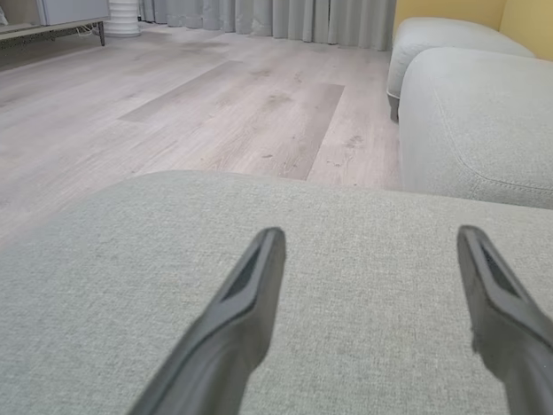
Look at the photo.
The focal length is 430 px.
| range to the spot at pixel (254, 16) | 137.5 in |
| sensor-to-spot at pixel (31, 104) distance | 69.2 in |
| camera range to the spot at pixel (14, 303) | 10.8 in |
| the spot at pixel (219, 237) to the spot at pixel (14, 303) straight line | 4.7 in |
